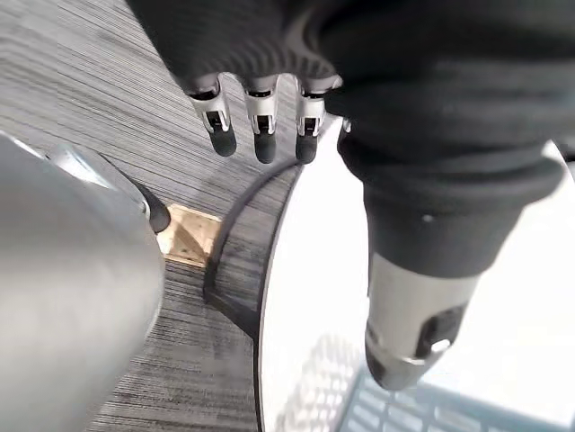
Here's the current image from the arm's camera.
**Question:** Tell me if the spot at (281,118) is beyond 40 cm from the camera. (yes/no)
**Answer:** Yes.

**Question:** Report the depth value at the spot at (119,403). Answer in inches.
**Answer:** 20.3 in.

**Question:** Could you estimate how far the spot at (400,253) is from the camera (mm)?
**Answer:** 69 mm.

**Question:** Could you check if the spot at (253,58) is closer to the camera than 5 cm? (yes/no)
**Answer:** No.

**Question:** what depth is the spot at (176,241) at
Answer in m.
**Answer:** 0.587 m.

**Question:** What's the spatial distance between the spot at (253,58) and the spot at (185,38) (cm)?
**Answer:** 2.0 cm.

